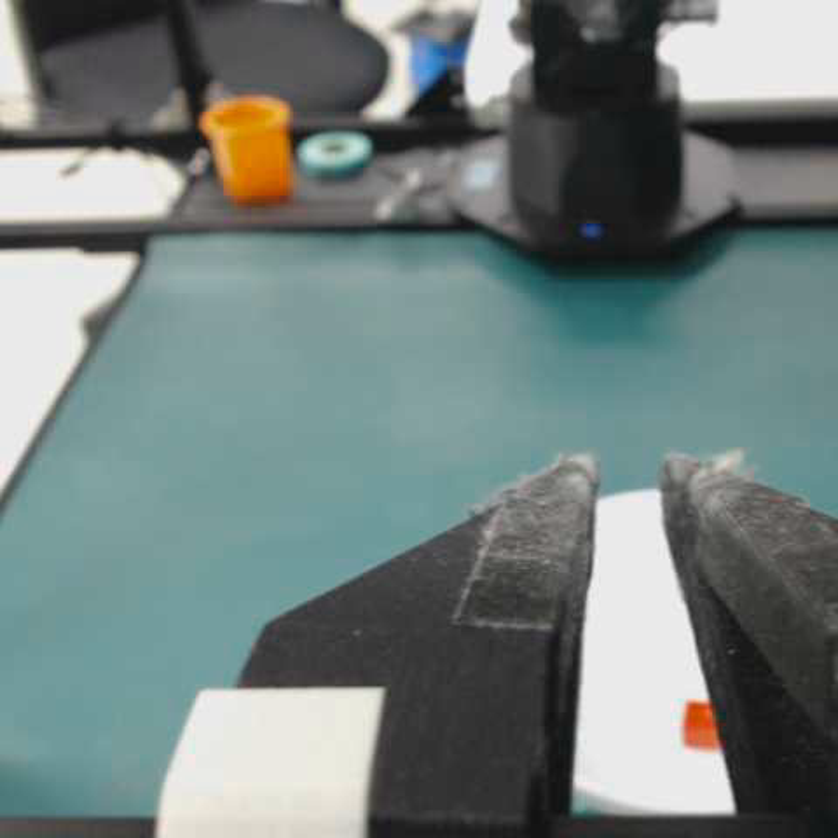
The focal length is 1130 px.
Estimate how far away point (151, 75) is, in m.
1.64
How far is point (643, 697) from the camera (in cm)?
45.9
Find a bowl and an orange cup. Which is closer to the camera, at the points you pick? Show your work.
Bowl: pixel (629, 664), depth ≈ 47.0 cm
Orange cup: pixel (250, 147), depth ≈ 79.5 cm
Depths: 47.0 < 79.5
Answer: bowl
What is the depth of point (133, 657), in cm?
49.4
